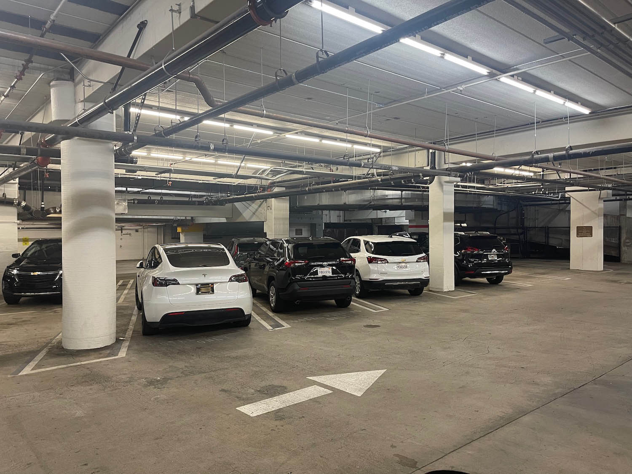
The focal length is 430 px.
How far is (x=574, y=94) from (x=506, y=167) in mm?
2233

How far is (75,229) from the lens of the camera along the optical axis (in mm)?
6445

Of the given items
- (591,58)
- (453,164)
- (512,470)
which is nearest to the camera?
(512,470)

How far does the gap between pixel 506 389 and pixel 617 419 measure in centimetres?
102

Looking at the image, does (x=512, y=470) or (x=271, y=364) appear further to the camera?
(x=271, y=364)

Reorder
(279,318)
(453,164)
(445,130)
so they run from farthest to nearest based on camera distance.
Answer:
(453,164) > (445,130) > (279,318)

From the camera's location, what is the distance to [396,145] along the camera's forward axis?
1330cm

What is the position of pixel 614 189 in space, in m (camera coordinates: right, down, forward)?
(11.30, -1.80, 16.25)

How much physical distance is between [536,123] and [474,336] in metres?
6.31

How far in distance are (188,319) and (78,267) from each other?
1.80 metres

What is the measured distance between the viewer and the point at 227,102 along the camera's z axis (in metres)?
5.47

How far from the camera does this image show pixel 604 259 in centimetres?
2503

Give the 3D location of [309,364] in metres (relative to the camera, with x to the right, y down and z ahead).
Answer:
(-0.09, 1.66, 5.59)

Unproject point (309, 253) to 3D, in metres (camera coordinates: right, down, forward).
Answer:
(-0.14, 0.35, 9.11)

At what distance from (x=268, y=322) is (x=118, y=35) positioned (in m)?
5.29

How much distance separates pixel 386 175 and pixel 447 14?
1013 cm

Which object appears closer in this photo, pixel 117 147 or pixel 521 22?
pixel 521 22

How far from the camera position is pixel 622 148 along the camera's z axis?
25.7 ft

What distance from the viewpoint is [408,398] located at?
14.4ft

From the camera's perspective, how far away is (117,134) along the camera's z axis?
611 centimetres

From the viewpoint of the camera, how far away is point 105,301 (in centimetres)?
658

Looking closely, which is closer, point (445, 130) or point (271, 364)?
point (271, 364)

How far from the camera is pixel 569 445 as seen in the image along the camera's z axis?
132 inches
